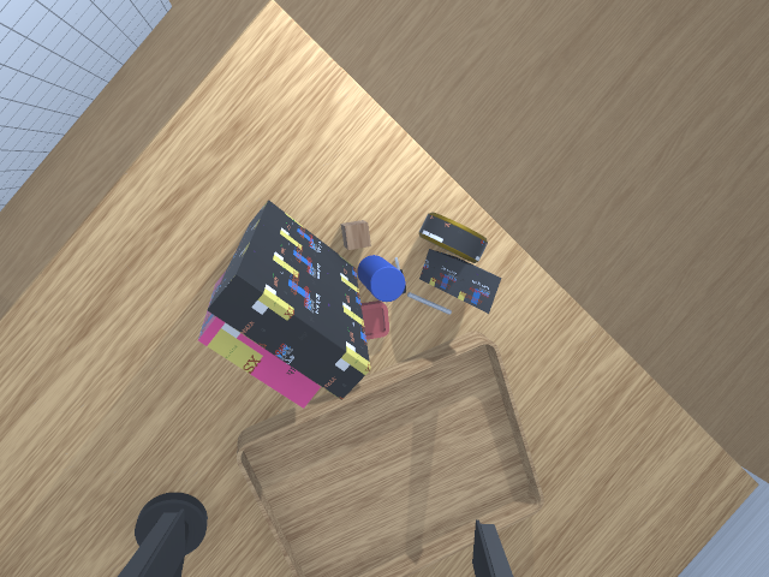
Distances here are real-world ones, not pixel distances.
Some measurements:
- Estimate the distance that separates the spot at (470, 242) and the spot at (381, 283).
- 12 cm
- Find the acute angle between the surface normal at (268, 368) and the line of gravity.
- 0 degrees
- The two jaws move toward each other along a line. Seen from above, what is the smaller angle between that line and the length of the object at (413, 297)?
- 24 degrees
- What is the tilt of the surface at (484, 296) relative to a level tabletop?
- 74 degrees
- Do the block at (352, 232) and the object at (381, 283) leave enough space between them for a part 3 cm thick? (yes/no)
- No
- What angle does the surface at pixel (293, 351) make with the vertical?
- 78 degrees
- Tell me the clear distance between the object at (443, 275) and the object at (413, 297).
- 2 cm
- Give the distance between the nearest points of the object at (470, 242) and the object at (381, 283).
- 5 cm
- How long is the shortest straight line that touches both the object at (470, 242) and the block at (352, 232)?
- 6 cm
